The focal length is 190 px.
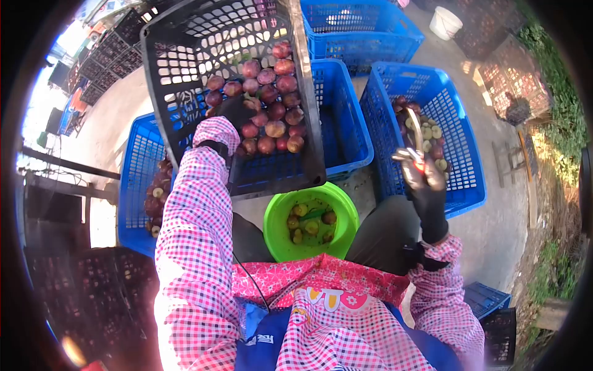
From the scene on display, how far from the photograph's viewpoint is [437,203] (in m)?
0.249

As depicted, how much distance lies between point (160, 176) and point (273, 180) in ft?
2.242

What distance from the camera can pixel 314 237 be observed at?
74.7 cm

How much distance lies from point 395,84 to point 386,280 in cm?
69.2

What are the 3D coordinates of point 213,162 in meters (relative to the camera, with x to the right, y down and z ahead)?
(-0.158, -0.048, 0.299)

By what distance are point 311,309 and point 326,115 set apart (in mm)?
726

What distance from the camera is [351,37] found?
0.546 m

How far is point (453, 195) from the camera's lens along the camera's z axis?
2.052 feet

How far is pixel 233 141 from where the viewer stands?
0.382 metres

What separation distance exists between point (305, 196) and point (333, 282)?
39.5 centimetres

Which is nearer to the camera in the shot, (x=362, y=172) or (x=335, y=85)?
(x=335, y=85)

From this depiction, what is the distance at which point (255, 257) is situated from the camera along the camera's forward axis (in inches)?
18.23

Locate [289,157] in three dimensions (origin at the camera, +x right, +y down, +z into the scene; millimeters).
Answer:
(-48, -98, 559)

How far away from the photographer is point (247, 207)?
30.94 inches

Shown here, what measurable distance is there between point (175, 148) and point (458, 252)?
24.92 inches

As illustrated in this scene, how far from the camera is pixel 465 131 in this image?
491mm

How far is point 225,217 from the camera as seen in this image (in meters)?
0.287

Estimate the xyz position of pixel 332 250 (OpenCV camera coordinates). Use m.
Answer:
(0.105, 0.230, 0.702)

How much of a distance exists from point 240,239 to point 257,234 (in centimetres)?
5.8
